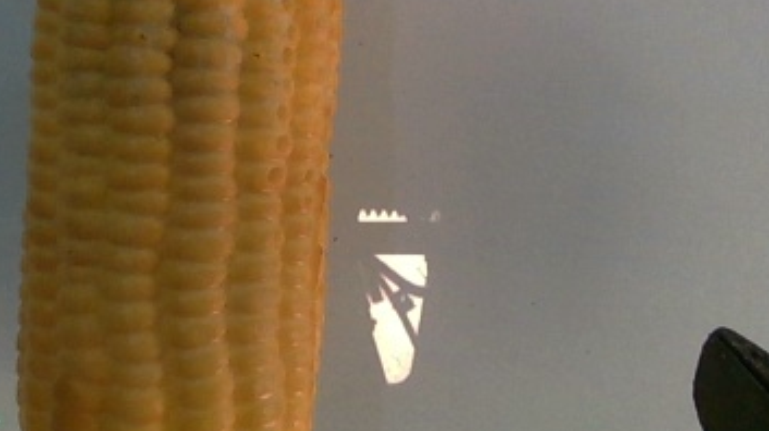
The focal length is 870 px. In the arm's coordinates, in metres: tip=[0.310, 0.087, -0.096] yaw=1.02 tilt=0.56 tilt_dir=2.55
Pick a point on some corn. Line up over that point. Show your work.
Corn: at (181, 85)
Spot straight below the gripper: (316, 323)
Offset right in the image ~ -0.019 m
Offset up in the image ~ 0.033 m
Image right, in the arm's axes = (cos(yaw), sin(yaw)) = (cos(1.02), sin(1.02)) = (0.523, 0.852)
Image up, in the arm's axes = (-sin(yaw), cos(yaw)) = (-0.852, 0.523)
Move = offset right * image right + offset up * image up = -0.019 * (0.523, 0.852) + 0.033 * (-0.852, 0.523) = (-0.038, 0.001) m
Target = tip + move = (0.310, 0.087) + (-0.038, 0.001) = (0.272, 0.088) m
Distance to move = sqrt((-0.038)**2 + 0.001**2) = 0.038 m
Already lined up (within 0.02 m)? 0.038 >= 0.02, so no
